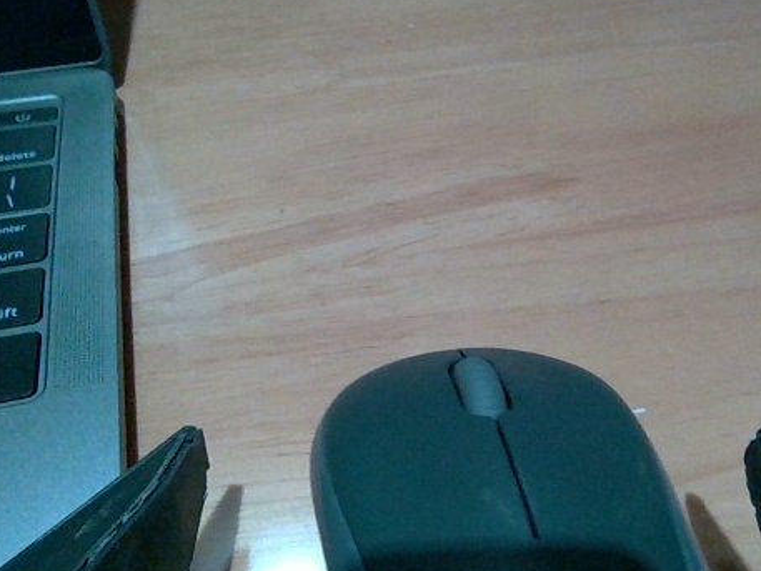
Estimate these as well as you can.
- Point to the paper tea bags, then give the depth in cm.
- I don't see the paper tea bags anywhere in the frame.
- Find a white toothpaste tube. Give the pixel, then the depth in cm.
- I don't see any white toothpaste tube in this image.
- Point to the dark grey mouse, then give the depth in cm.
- (508, 540), 9 centimetres
